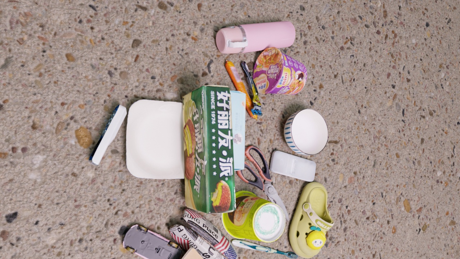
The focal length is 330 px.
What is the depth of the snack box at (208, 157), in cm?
65.9
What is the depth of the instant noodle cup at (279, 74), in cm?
80.8
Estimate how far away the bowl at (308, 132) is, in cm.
83.8
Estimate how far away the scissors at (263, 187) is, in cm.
80.2
